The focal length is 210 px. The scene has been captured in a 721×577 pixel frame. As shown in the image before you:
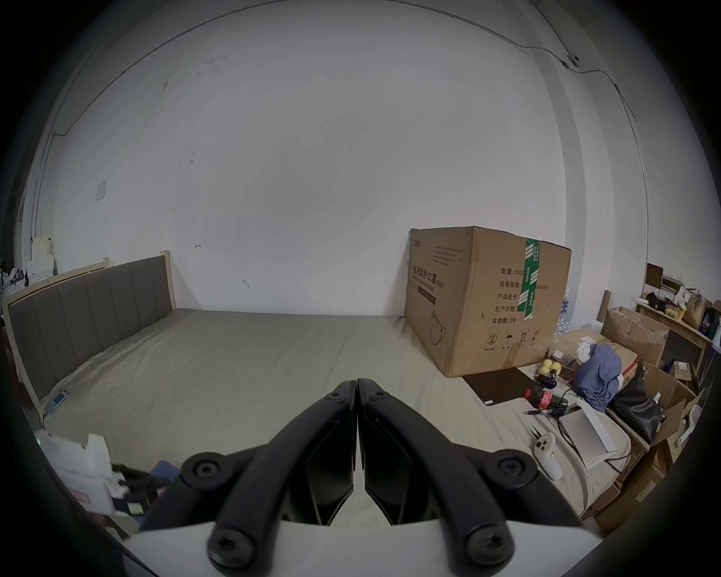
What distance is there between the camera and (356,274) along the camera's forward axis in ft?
3.810

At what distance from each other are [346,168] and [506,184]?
40.71 inches

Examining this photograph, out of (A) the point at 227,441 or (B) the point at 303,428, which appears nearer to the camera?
(B) the point at 303,428

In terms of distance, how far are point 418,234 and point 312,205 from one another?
568 millimetres

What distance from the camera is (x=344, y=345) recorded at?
852 millimetres

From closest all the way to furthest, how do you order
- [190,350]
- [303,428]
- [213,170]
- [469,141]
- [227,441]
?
[303,428] → [227,441] → [190,350] → [213,170] → [469,141]

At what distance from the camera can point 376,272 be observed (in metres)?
1.169

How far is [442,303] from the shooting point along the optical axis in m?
0.735

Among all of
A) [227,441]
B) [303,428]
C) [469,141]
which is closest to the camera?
[303,428]

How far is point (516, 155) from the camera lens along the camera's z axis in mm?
1029

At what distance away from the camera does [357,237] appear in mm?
1115

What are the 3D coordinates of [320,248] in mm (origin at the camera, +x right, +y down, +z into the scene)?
(-214, -219, 1110)

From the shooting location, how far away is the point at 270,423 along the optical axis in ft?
1.401

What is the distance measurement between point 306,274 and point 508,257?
3.117 ft

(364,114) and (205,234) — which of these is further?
(205,234)

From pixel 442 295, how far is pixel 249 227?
3.371 feet

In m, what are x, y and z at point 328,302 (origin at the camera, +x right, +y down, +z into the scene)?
(-0.183, 0.077, 1.184)

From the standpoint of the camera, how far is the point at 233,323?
95.7cm

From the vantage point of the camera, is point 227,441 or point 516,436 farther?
point 516,436

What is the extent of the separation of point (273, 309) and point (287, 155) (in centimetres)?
87.1

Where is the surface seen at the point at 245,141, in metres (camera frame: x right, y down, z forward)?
(-0.661, -0.849, 0.915)

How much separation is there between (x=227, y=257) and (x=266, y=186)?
0.461m

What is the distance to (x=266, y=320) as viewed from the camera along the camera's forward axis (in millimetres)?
1034
